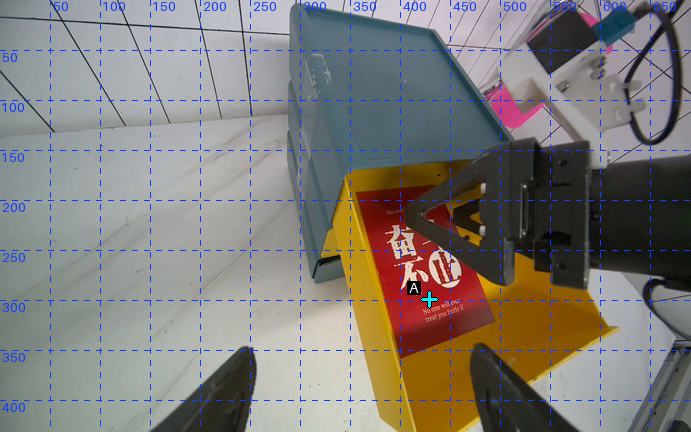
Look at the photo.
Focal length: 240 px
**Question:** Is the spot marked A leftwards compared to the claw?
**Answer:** No.

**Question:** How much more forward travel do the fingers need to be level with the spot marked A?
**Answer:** 9.6 cm.

